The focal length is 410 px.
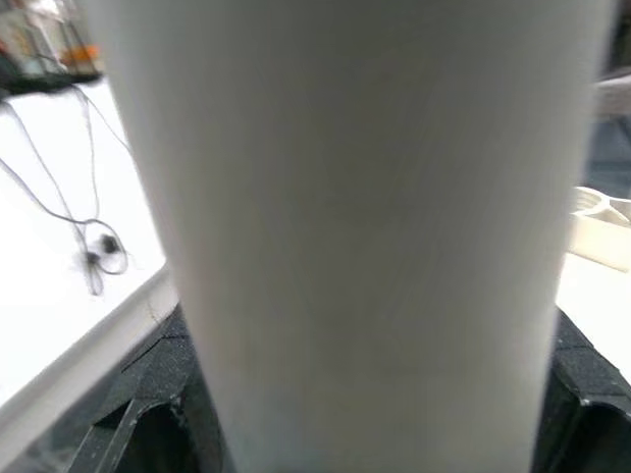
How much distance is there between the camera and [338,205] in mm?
45

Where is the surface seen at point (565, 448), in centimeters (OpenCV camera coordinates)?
(3.8, 3.2, 6.3)

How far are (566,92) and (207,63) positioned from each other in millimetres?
38

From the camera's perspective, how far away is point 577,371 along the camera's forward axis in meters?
0.063

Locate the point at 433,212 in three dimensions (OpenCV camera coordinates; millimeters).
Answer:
(13, -3, 46)

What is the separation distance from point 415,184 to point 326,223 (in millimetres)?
11

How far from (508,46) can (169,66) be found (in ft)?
0.113

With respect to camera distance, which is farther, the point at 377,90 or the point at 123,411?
the point at 123,411

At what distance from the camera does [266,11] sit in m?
0.038

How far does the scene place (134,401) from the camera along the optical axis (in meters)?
0.062

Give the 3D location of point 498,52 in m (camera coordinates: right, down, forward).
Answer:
(0.018, -0.018, 0.040)

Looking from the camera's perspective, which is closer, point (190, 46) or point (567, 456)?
point (190, 46)

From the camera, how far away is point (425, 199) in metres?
0.045

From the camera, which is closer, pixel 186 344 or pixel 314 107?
pixel 314 107

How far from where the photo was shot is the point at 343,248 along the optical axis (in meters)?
0.047

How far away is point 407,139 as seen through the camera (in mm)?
42

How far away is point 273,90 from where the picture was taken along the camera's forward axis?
4.1 cm

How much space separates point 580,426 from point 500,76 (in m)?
0.052

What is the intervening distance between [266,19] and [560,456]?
73 millimetres

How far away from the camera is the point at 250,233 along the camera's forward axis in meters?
0.049
